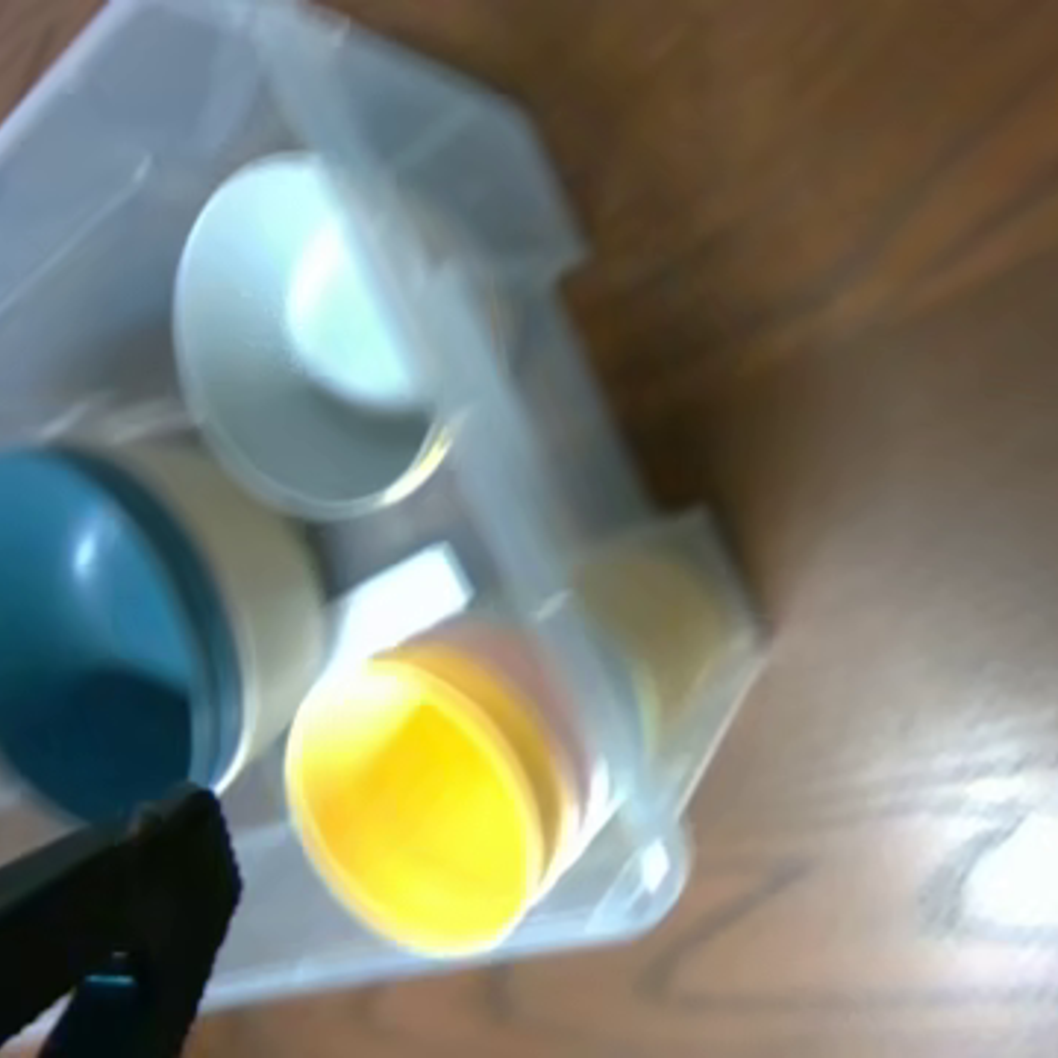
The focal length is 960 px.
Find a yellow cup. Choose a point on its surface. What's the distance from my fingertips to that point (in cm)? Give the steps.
Where the fingertips would meet: pixel (668, 875), depth: about 9.5 cm
Yellow cup: pixel (427, 783), depth: about 26.3 cm
Ahead = object depth - fingertip depth = 26.3 - 9.5 = 16.8 cm
Right of the fingertips: about -6.7 cm
Down from the fingertips: about 3.7 cm
Distance = sqrt(ahead^2 + right^2 + down^2) = sqrt(16.8^2 + (-6.7)^2 + 3.7^2) = 18.5 cm
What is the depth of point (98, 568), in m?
0.442
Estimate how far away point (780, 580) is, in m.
0.351
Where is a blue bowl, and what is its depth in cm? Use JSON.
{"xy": [69, 586], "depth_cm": 44.0}
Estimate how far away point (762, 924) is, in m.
0.392
